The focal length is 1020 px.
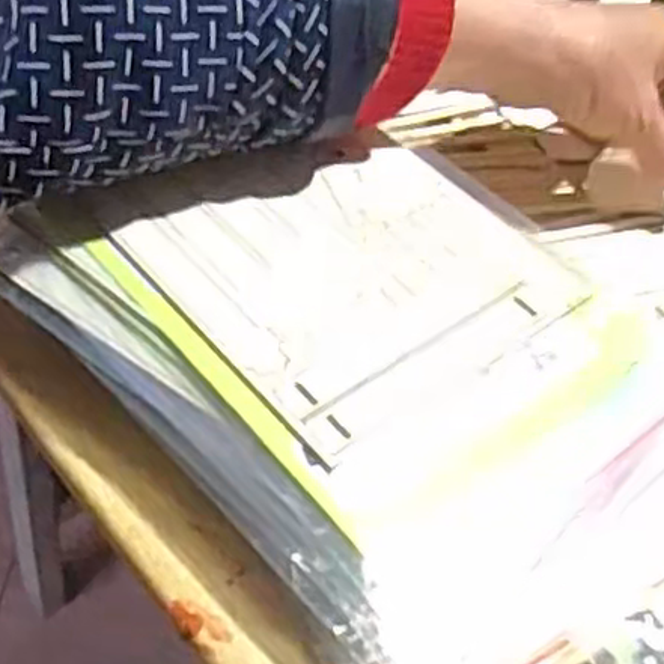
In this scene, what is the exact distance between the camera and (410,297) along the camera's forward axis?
14.70 inches

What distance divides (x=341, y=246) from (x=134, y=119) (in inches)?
3.71

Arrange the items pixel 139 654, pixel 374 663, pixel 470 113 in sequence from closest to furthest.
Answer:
pixel 374 663
pixel 470 113
pixel 139 654

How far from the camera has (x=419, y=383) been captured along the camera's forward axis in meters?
0.35

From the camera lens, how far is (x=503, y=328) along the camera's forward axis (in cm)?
36.5

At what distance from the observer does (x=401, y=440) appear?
0.33 metres

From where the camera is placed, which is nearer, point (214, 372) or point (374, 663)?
point (374, 663)

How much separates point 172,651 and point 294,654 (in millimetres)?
740

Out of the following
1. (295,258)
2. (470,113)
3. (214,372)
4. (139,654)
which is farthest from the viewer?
(139,654)

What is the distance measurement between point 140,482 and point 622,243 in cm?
25.1

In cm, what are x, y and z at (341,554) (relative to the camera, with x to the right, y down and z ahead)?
(0.3, 6.7, 31.2)

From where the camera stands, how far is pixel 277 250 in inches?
15.14

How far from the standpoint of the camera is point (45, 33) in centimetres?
31.0

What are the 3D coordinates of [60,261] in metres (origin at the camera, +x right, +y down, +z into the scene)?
(-0.100, -0.026, 0.373)

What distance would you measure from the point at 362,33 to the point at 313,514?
169mm

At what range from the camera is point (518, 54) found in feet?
1.32

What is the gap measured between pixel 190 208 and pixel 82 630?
2.558 ft

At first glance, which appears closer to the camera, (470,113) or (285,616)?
(285,616)

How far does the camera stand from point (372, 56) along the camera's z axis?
364 millimetres

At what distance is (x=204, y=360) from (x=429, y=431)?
3.14 inches

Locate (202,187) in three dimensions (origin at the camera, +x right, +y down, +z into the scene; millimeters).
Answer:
(-51, -57, 396)

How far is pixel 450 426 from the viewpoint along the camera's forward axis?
340 mm

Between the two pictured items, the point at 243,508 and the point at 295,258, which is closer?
the point at 243,508
